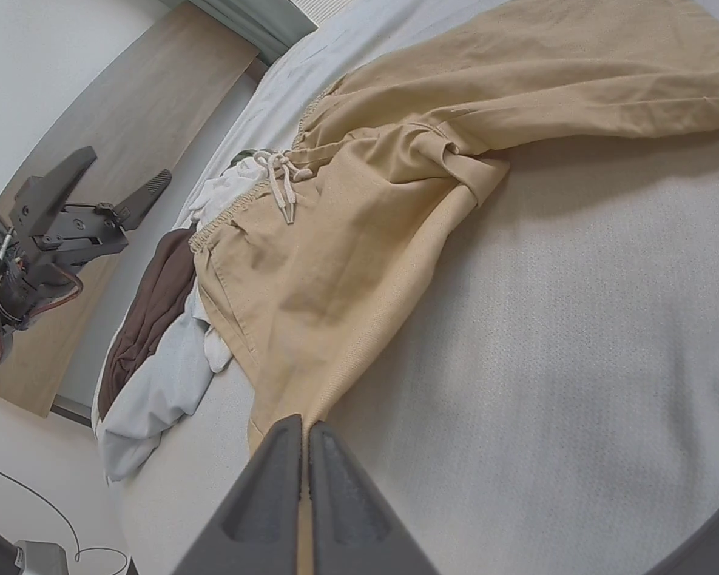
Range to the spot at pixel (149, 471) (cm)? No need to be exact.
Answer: It's roughly 30 centimetres from the lens.
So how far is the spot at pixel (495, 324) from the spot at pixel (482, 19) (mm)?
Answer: ~309 millimetres
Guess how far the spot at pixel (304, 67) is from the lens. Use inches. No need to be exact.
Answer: Depth: 27 inches.
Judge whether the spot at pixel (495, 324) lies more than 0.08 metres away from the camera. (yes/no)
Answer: yes
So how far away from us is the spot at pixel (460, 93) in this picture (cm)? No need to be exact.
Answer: 20 centimetres, roughly.
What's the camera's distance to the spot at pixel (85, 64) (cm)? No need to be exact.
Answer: 62 centimetres from the camera.
